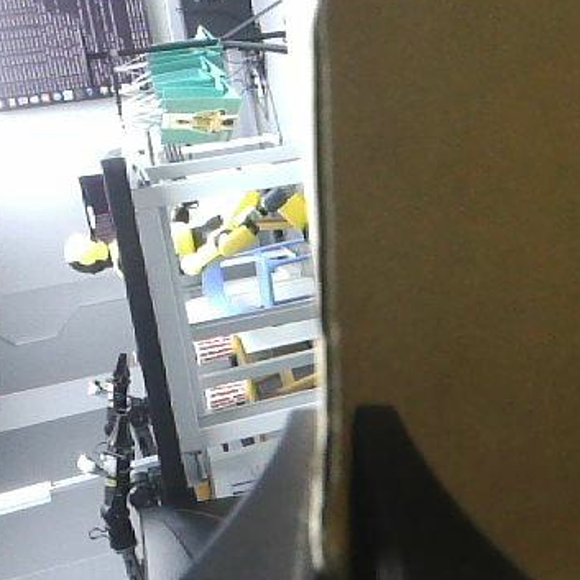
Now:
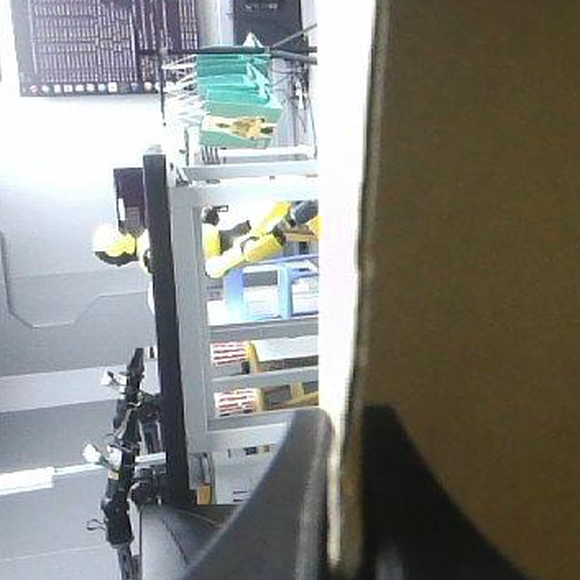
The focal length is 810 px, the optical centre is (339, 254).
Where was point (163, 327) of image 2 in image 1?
[142, 331]
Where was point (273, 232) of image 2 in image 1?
[245, 223]
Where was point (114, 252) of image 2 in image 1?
[87, 260]
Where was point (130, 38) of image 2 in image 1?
[80, 44]
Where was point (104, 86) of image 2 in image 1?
[59, 95]
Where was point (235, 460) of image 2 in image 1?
[233, 453]
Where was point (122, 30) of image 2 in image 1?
[71, 36]
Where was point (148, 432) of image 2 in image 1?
[141, 436]
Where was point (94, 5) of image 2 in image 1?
[39, 14]
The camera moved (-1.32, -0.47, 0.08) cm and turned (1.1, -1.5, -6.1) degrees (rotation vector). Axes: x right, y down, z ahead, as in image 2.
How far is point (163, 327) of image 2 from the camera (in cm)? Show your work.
Same point in image 1: (142, 331)
Lens distortion: small
Corrected for the turn = (142, 331) rotated by (-1.1, 1.5, 6.1) degrees = (156, 326)
Disparity in x = 156 − 163 = -7 px, too small to triangulate
Depth ≈ 197.2 cm
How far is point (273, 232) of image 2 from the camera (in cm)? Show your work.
Same point in image 1: (245, 223)
Lens distortion: small
Corrected for the turn = (245, 223) rotated by (-1.1, 1.5, 6.1) degrees = (269, 230)
Disparity in x = 269 − 273 = -4 px, too small to triangulate
Depth ≈ 426.1 cm
